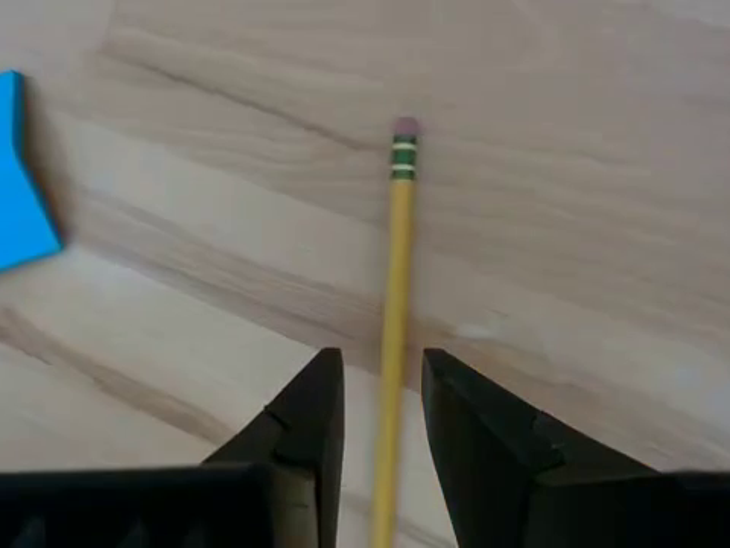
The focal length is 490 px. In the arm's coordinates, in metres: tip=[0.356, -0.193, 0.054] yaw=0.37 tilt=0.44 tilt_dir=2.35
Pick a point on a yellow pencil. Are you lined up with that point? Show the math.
Yellow pencil: pixel (397, 261)
Where the gripper would land: (398, 346)
Error right in the picture ≈ 0.000 m
Error up in the picture ≈ 0.028 m
Picture right, in the arm's axes = (cos(yaw), sin(yaw)) = (cos(0.37), sin(0.37)) = (0.932, 0.362)
Picture up, in the arm's axes = (-sin(yaw), cos(yaw)) = (-0.362, 0.932)
Move = error right × picture right + error up × picture up = 0.000 × (0.932, 0.362) + 0.028 × (-0.362, 0.932) = (-0.010, 0.026) m
New position = tip + move = (0.356, -0.193) + (-0.010, 0.026) = (0.346, -0.167) m
Length of the move = √((-0.010)² + 0.026²) = 0.028 m
Lined up (within 0.02 m)? 0.028 ≥ 0.02, so no
